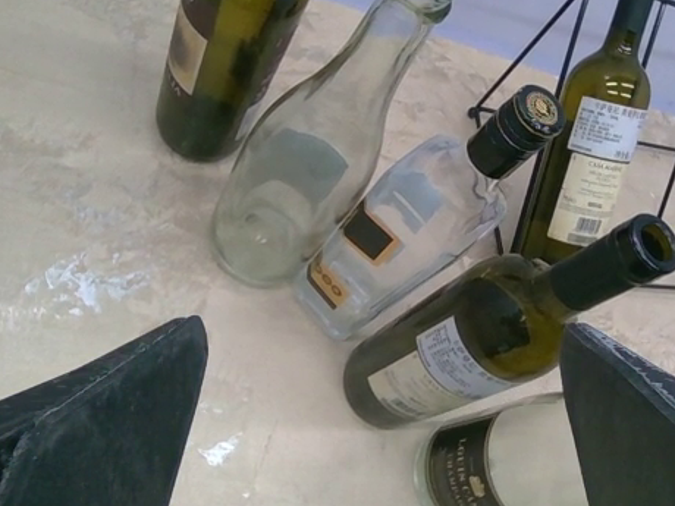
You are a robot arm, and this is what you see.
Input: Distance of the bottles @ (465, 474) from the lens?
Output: around 41.5 centimetres
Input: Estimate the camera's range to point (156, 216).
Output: around 50.2 centimetres
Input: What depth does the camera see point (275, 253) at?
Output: around 46.4 centimetres
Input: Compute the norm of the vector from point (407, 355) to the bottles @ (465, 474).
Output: around 9.2 centimetres
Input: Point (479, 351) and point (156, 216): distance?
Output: around 27.9 centimetres
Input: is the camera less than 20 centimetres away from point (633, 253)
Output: no
